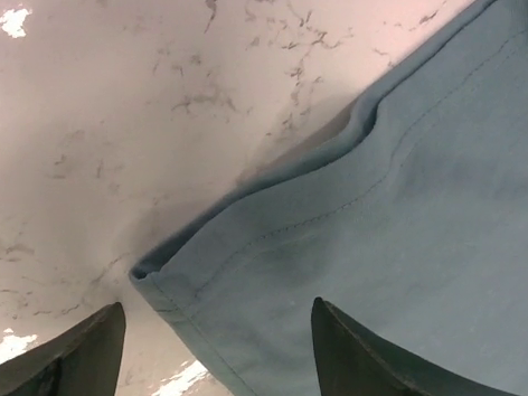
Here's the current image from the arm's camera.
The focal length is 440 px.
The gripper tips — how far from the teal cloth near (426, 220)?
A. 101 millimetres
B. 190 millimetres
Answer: A.
